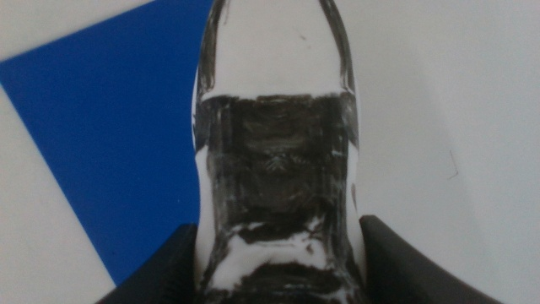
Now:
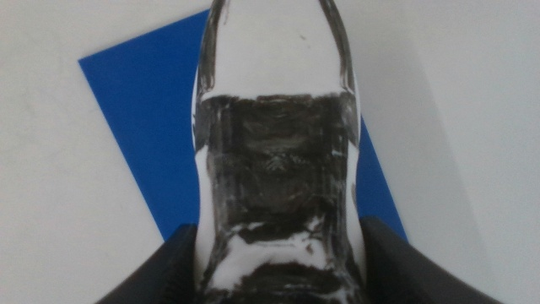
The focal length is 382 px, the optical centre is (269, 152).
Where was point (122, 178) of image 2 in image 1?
[44, 181]
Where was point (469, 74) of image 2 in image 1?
[368, 66]
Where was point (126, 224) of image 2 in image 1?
[52, 224]
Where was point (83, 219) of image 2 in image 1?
[8, 222]
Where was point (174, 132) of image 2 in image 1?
[91, 134]
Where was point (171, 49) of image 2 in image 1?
[82, 56]
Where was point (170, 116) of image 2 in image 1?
[85, 119]
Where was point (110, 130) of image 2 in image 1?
[27, 136]
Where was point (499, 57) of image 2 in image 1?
[394, 48]
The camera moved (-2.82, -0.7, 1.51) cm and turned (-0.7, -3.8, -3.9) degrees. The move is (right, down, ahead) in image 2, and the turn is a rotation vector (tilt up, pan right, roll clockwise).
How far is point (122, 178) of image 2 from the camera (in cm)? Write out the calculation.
In image 1: (44, 181)
Lens distortion: small
Without the rotation = (44, 181) rotated by (0.7, 3.8, 3.9) degrees = (76, 161)
Disparity in x = 76 − 122 = -46 px
Pixels from centre = 76 − 269 = -193 px
Depth = (focal length × move right − pixels from centre × move ahead) / disparity = (382 × (-2.82) − (-193) × 1.51) / (-46) = (-1077.24 − (-291.43)) / (-46) = -785.81 / (-46) = 17.1 cm
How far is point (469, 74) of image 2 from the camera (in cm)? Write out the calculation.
In image 1: (368, 66)
Lens distortion: small
Without the rotation = (368, 66) rotated by (0.7, 3.8, 3.9) degrees = (402, 67)
Disparity in x = 402 − 469 = -67 px
Pixels from centre = 402 − 269 = 133 px
Depth = (focal length × move right − pixels from centre × move ahead) / disparity = (382 × (-2.82) − 133 × 1.51) / (-67) = (-1077.24 − 200.83) / (-67) = -1278.07 / (-67) = 19.1 cm
